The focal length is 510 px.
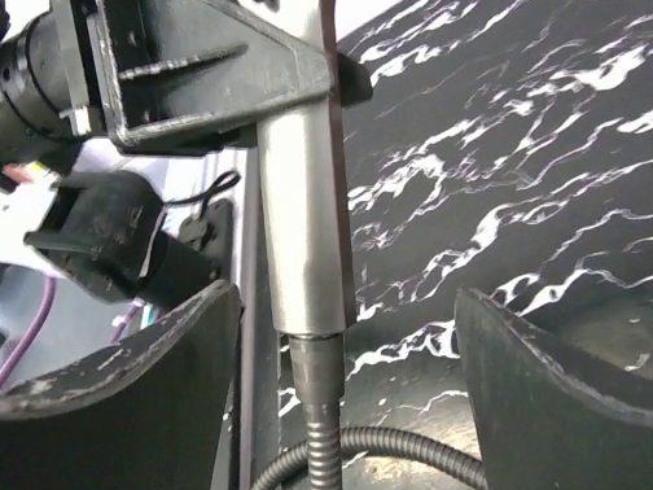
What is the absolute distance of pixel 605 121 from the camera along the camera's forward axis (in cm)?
31.7

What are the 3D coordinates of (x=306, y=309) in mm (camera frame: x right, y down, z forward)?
(-7, 24, 191)

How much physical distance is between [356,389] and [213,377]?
0.217 m

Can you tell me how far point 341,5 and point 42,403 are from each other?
57.4 cm

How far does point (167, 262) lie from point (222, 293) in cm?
29.2

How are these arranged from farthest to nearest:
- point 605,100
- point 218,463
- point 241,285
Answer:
point 241,285, point 218,463, point 605,100

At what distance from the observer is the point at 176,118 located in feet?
0.612

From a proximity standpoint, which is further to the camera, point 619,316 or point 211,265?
point 211,265

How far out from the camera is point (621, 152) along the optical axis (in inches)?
11.83

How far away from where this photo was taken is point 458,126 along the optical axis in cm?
39.0

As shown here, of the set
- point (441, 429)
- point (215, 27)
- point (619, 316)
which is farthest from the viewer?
point (441, 429)

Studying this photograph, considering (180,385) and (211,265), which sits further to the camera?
(211,265)

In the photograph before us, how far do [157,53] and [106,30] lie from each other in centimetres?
1.8

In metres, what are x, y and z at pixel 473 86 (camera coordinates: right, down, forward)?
(0.119, -0.128, 0.401)

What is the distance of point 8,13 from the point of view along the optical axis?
23.7 cm

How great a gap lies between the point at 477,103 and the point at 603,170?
0.397ft

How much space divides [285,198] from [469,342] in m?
0.087

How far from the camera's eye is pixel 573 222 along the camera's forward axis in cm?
29.8

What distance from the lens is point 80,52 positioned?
0.617 feet

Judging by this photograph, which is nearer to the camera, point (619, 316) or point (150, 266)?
point (619, 316)

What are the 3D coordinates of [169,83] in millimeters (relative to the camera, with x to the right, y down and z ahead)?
(-58, -60, 187)

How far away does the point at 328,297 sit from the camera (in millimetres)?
189

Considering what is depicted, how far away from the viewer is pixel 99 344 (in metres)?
0.533
